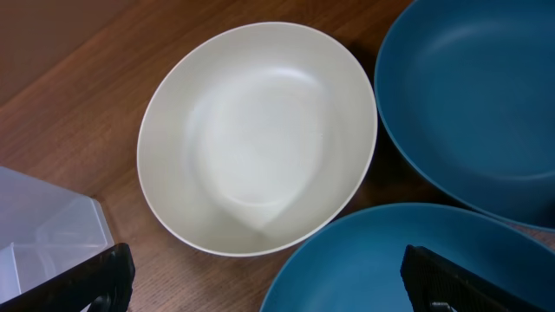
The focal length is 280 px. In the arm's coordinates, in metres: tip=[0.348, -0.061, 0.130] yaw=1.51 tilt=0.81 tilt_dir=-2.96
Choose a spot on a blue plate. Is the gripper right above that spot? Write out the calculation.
Blue plate: pixel (340, 276)
Where the gripper would land: (313, 258)
Error right in the image ≈ 0.016 m
Error up in the image ≈ -0.013 m
Image right, in the arm's axes = (cos(yaw), sin(yaw)) = (cos(1.51), sin(1.51)) = (0.061, 0.998)
Image up, in the arm's axes = (-sin(yaw), cos(yaw)) = (-0.998, 0.061)
Move = error right * image right + error up * image up = 0.016 * (0.061, 0.998) + (-0.013) * (-0.998, 0.061) = (0.014, 0.015) m
Goal = tip + move = (0.348, -0.061) + (0.014, 0.015) = (0.362, -0.046) m
Length of the move = sqrt(0.014^2 + 0.015^2) = 0.021 m
Lined up (within 0.02 m)? 0.021 >= 0.02, so no
